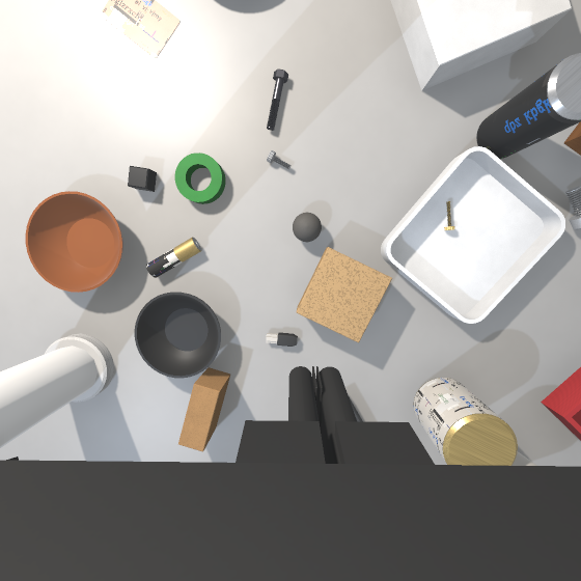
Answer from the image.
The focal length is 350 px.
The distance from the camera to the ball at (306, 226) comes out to 0.409 meters.
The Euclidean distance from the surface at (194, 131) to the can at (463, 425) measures 0.455 meters.
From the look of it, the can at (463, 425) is 0.350 meters from the camera.
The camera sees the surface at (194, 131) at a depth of 0.439 meters.
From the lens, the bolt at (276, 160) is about 0.428 meters away.
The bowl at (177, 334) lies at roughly 0.465 meters from the camera.
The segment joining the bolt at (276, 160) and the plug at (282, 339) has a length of 0.224 meters.
